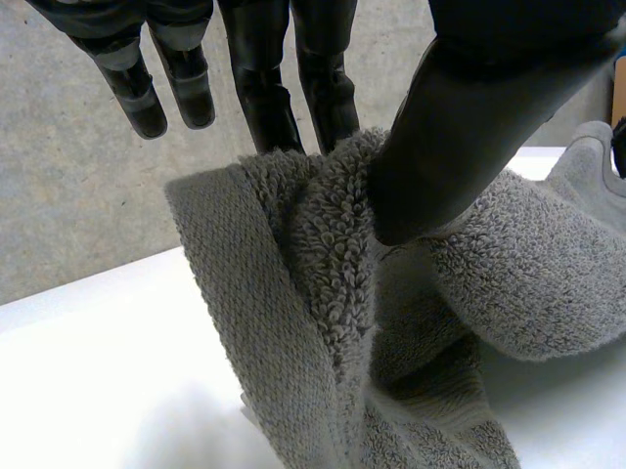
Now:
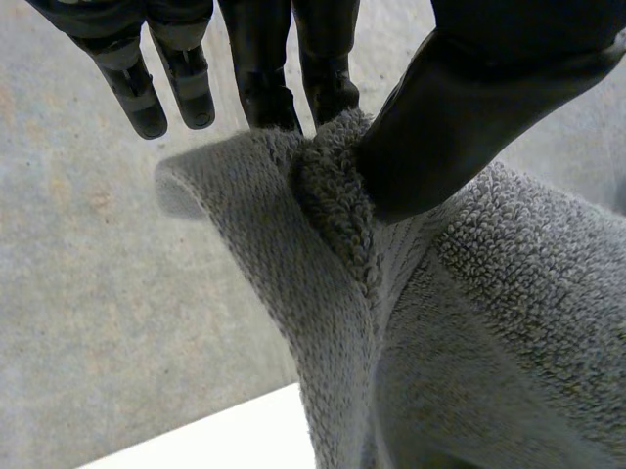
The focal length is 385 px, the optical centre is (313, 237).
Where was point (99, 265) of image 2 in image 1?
[26, 78]
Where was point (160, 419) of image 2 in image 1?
[123, 250]
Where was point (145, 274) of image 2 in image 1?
[85, 93]
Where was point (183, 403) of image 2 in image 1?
[145, 235]
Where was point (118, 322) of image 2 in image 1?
[62, 148]
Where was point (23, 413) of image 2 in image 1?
out of view
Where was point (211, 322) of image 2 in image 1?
[168, 154]
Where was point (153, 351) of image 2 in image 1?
[105, 181]
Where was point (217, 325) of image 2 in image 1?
[174, 157]
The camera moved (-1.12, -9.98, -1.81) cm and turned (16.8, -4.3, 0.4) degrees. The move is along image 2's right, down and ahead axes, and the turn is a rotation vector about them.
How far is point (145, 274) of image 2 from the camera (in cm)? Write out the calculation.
Same point in image 1: (85, 93)
Lens distortion: small
Corrected for the turn = (85, 93) rotated by (-16.8, 4.3, -0.4) degrees = (134, 216)
Shift in y = 216 − 274 = -58 px
Pixels from centre = 216 − 237 = -21 px
Depth = (focal length × move down − pixels from centre × move ahead) / shift = (385 × (-9.98) − (-21) × (-1.81)) / (-58) = (-3842.3 − 38.01) / (-58) = -3880.31 / (-58) = 66.9 cm
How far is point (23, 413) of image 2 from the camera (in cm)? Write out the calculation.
Same point in image 1: out of view, so can't triangulate
Depth ≈ 58.2 cm
